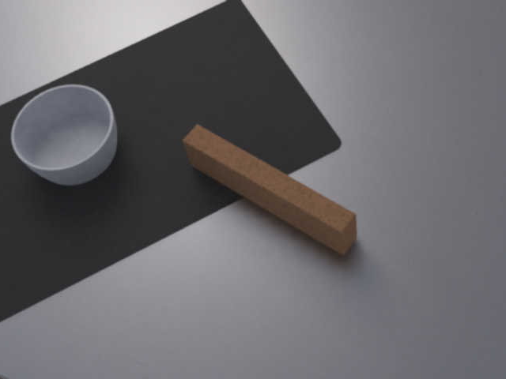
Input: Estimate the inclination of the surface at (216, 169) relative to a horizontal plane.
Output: Approximately 90°
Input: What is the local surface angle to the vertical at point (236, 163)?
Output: Approximately 90°
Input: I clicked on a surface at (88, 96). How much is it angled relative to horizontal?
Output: Approximately 83°
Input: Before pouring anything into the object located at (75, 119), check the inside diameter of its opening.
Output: Approximately 10.0 cm
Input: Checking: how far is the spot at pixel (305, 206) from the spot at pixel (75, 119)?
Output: Approximately 29.2 cm
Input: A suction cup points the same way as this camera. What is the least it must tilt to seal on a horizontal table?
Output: Approximately 31°
